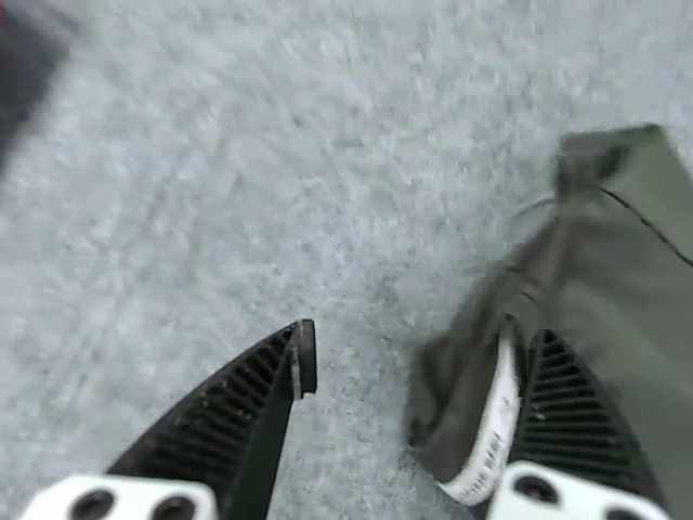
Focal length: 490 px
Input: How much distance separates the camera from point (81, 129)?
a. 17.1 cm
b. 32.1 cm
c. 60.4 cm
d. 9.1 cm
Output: a
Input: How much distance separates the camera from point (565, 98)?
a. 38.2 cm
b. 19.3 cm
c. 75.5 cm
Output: b
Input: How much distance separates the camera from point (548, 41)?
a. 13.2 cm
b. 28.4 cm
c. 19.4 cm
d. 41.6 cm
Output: c
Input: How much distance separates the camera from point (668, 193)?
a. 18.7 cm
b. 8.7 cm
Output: a
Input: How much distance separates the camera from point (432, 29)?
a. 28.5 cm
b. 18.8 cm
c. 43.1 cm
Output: b
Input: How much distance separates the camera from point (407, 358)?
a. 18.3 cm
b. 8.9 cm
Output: a
